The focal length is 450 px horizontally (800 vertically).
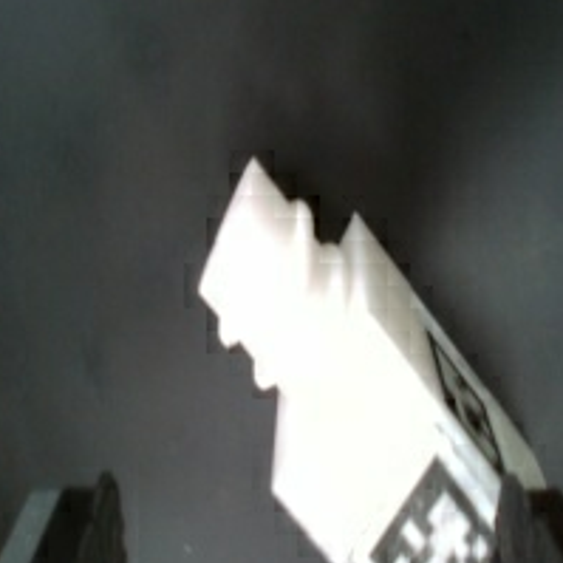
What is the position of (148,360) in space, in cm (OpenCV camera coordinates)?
(-3.6, 1.2, 12.1)

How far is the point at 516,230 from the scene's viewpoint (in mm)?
108

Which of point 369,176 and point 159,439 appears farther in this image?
point 159,439

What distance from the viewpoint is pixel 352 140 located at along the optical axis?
105mm

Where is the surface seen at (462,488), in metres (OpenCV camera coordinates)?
(0.036, 0.023, 0.091)

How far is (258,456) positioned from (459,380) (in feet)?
0.180

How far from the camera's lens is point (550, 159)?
10.4cm

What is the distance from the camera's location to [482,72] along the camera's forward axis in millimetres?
100

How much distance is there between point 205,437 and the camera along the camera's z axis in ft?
0.414

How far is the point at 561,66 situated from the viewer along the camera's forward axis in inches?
3.89

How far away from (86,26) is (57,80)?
1.1 centimetres

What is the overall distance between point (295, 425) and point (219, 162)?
40mm

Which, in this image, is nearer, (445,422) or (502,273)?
(445,422)

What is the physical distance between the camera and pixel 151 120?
0.106 metres

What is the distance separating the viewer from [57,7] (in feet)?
0.332

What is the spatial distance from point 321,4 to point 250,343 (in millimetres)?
45

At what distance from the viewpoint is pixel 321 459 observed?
9.2cm

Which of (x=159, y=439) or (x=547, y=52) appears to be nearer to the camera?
(x=547, y=52)

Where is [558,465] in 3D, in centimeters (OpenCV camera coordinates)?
(7.5, 2.8, 12.2)

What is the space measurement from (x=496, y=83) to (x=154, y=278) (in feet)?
0.282
